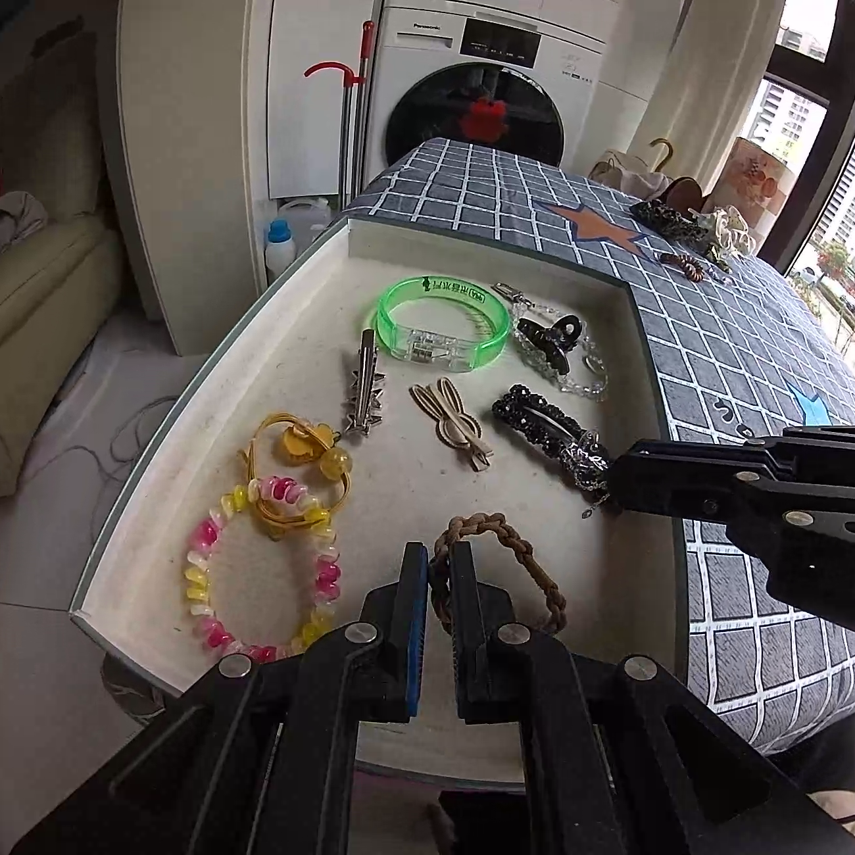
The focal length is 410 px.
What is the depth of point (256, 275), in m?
0.811
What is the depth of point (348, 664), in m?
0.070
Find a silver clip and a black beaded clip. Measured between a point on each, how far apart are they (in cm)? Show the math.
Silver clip: pixel (363, 405), depth ≈ 18.4 cm
Black beaded clip: pixel (524, 411), depth ≈ 19.4 cm
Gap in the image plane ≈ 7.6 cm
Depth gap = 19.4 - 18.4 = 1.0 cm
Total distance = sqrt(gap in the image plane^2 + depth gap^2) = sqrt(7.6^2 + 1.0^2) = 7.7 cm
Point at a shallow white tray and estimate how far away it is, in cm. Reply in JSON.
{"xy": [290, 354], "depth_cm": 20.7}
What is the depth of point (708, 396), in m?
0.251
